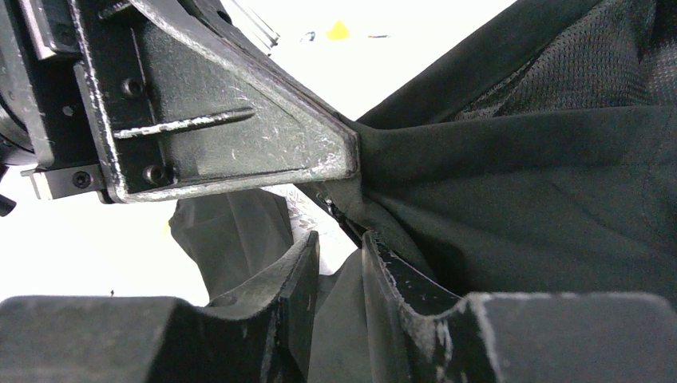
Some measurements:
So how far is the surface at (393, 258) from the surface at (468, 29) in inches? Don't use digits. fifteen inches
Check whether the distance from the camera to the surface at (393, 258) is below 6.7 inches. yes
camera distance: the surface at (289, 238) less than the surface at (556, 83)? no
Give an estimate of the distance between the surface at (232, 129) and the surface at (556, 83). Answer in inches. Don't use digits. six inches
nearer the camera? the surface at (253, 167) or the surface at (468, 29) the surface at (253, 167)
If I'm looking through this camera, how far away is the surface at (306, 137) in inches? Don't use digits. four inches
